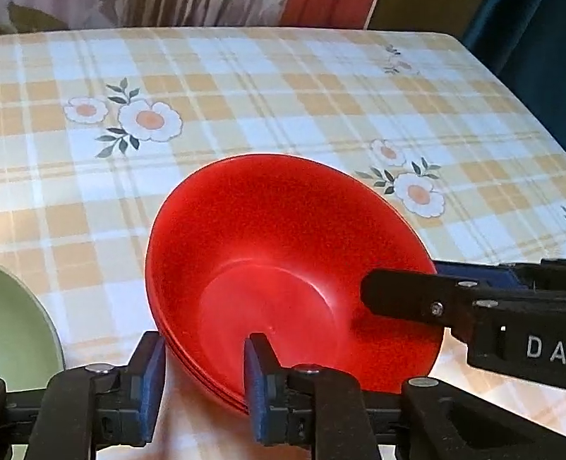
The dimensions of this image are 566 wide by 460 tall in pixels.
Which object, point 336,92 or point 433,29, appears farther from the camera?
point 433,29

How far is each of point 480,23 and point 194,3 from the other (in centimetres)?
43.9

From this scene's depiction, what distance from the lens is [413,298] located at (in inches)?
7.53

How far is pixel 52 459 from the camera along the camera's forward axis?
6.4 centimetres

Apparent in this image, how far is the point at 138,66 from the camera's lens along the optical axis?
332 mm

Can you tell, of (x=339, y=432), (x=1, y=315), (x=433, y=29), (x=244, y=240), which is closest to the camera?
(x=339, y=432)

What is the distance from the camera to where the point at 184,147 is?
0.295m

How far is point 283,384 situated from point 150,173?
193 mm

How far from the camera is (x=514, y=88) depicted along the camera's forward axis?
1.846 feet

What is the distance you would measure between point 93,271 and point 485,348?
16.6cm

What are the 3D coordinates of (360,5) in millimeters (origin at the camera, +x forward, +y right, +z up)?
(503, 87, 228)

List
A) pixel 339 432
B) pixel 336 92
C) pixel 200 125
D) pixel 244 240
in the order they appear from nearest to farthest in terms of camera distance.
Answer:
pixel 339 432 → pixel 244 240 → pixel 200 125 → pixel 336 92

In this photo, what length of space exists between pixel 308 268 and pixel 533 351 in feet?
0.367

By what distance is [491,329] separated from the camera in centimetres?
15.5

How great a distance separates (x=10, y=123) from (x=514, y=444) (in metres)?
0.285

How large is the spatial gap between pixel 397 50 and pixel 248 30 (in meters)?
0.154

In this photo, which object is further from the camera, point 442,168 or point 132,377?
point 442,168

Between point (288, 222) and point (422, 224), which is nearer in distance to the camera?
point (288, 222)

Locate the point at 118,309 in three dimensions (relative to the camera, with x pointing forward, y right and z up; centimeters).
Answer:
(21.7, -7.1, -3.5)

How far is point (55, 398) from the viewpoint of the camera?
0.269 feet

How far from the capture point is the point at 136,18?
431mm

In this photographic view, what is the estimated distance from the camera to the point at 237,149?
1.009ft

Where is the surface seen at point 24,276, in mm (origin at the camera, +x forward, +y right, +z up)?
(210, -113, -21)
